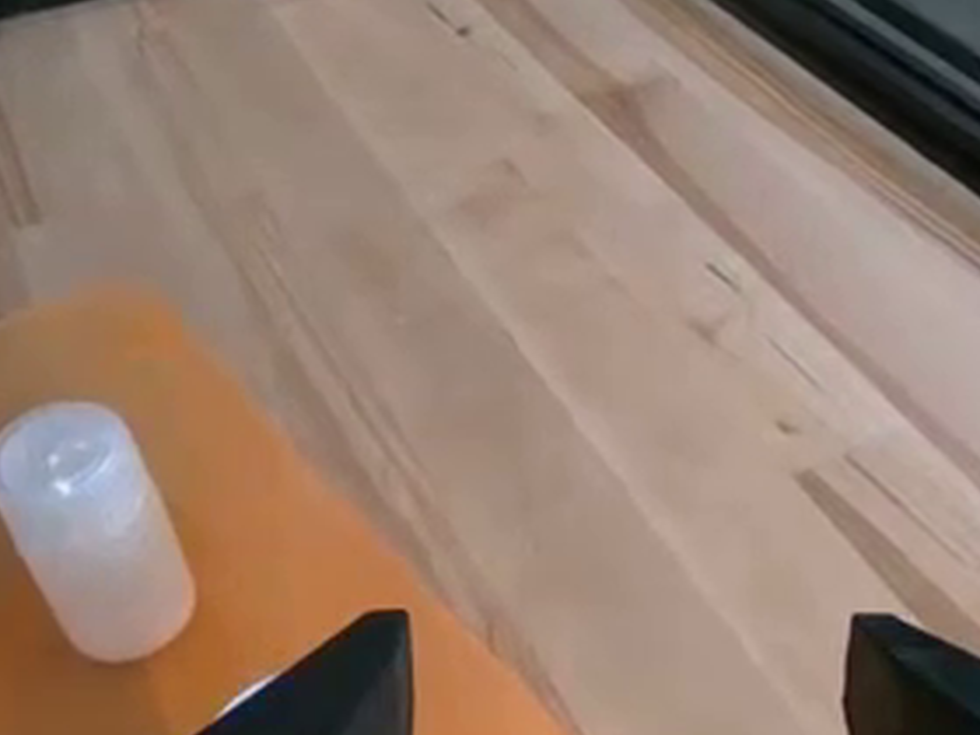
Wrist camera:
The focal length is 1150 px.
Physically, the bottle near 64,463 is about 0.063 m in length.
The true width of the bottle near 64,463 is 0.031 m.
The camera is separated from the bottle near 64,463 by 0.244 m.
